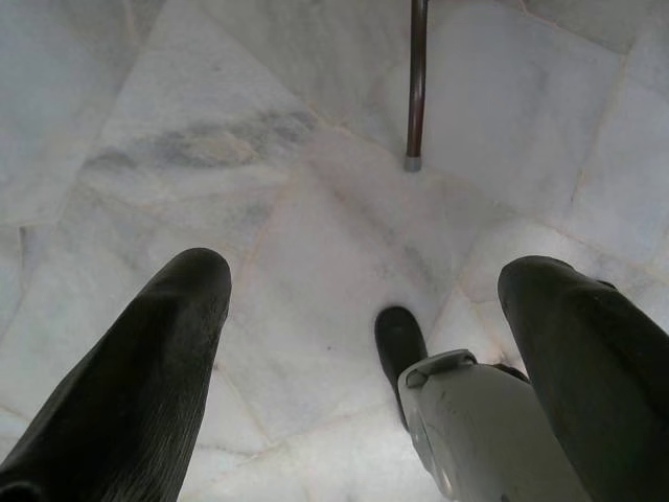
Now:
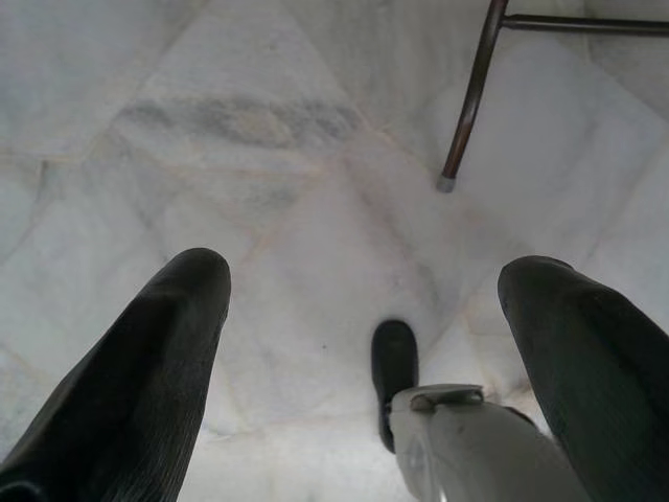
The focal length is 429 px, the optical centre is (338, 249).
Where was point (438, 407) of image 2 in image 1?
[429, 378]
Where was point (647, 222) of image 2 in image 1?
[619, 156]
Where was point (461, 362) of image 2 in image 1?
[467, 333]
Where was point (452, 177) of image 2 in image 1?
[416, 155]
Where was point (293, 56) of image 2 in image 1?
[238, 73]
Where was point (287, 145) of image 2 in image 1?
[252, 160]
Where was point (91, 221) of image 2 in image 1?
[78, 275]
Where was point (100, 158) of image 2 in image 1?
[75, 212]
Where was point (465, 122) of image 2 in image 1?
[416, 98]
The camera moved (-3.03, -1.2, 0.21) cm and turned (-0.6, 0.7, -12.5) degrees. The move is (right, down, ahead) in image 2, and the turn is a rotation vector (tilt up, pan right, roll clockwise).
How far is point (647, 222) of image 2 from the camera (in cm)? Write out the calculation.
Same point in image 1: (619, 156)
Lens distortion: small
Corrected for the turn = (619, 156) rotated by (0.6, -0.7, 12.5) degrees = (626, 214)
Shift in x = 626 - 647 = -21 px
Pixels from centre = 626 - 338 = 288 px
Depth = (focal length × move right - pixels from centre × move ahead) / shift = (429 × (-3.03) - 288 × 0.21) / (-21) = (-1299.87 - 60.48) / (-21) = -1360.35 / (-21) = 64.8 cm
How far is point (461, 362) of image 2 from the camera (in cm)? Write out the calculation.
Same point in image 1: (467, 333)
Lens distortion: small
Corrected for the turn = (467, 333) rotated by (0.6, -0.7, 12.5) degrees = (440, 353)
Shift in x = 440 - 461 = -21 px
Pixels from centre = 440 - 338 = 102 px
Depth = (focal length × move right - pixels from centre × move ahead) / shift = (429 × (-3.03) - 102 × 0.21) / (-21) = (-1299.87 - 21.42) / (-21) = -1321.29 / (-21) = 62.9 cm
